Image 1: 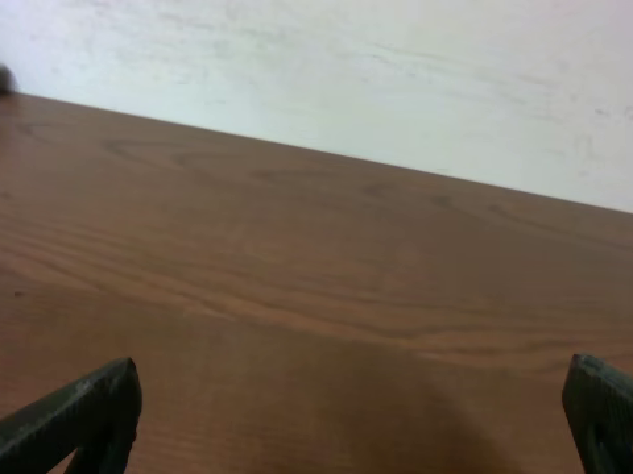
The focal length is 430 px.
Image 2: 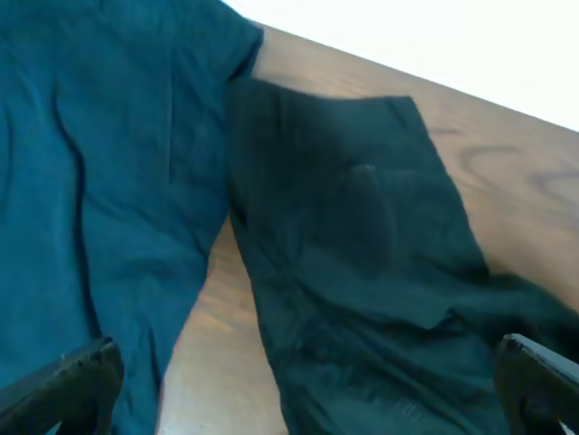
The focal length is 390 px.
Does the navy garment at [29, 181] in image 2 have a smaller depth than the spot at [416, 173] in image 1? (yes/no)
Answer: Yes.
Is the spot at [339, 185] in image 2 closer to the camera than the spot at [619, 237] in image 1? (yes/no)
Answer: Yes.
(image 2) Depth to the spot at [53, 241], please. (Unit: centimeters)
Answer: Roughly 28.5 cm.
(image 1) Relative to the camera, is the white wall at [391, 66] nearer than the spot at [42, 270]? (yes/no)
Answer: No.
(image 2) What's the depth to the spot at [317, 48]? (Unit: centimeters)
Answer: Roughly 47.4 cm.
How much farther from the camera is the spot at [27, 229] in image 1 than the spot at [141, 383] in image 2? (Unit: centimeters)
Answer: 10.1 cm.
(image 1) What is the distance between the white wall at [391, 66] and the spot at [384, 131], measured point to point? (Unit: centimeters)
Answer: Roughly 8.6 cm.
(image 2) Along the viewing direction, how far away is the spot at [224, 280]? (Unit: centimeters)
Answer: Roughly 35.7 cm.
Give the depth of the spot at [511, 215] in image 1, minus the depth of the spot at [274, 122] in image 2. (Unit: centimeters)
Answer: 14.1 cm.
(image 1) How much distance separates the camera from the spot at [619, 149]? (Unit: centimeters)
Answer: Roughly 54.2 cm.
